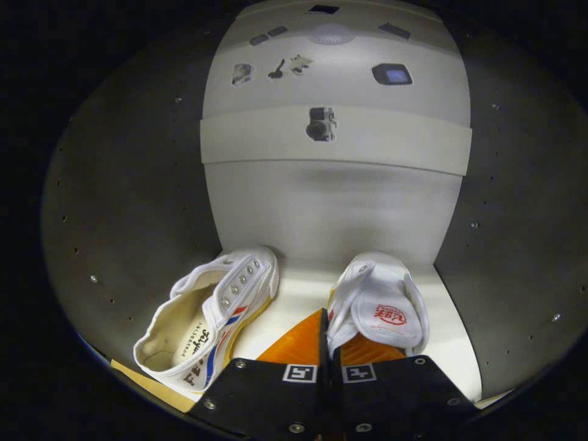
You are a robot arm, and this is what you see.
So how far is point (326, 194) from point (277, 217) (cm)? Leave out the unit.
7.3
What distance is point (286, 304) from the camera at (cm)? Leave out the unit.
21.7
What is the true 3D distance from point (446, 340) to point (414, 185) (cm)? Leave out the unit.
20.7
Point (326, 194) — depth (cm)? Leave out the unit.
22.9
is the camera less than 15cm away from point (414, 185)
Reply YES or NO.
NO.
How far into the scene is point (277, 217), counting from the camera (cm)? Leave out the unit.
25.9
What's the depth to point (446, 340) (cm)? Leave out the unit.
12.5
